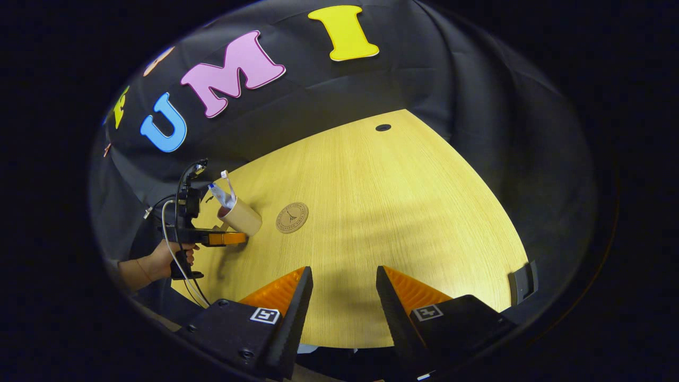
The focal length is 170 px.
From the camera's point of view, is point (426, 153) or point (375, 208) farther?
point (426, 153)

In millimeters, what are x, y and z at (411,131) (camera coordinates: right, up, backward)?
(218, 224, -458)

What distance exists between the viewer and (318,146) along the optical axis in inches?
23.22

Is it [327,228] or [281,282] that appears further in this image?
[327,228]

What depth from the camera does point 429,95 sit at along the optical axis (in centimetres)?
49.7

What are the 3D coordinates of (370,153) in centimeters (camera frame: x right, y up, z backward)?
(8.2, 13.4, -44.8)

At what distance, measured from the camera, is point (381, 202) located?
0.321 m

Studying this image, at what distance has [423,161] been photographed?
35.7cm

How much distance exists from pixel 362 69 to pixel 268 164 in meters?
0.553

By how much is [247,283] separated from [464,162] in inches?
22.35

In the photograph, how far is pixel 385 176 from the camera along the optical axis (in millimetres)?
365

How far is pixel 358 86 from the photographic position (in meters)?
0.495

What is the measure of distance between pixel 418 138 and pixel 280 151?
1.834 ft

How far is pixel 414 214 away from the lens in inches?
10.85

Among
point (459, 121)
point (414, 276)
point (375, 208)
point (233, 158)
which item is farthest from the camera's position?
point (233, 158)

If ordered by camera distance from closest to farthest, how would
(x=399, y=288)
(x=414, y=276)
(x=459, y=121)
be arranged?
(x=399, y=288)
(x=414, y=276)
(x=459, y=121)

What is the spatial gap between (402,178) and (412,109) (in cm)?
46.3

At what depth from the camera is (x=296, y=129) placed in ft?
2.095

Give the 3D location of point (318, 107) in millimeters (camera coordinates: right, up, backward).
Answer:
(-83, 379, -565)

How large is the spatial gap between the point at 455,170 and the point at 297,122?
58.8cm

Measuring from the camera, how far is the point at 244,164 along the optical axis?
2.507 feet

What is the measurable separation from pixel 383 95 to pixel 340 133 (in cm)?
24.7

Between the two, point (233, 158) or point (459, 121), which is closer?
point (459, 121)
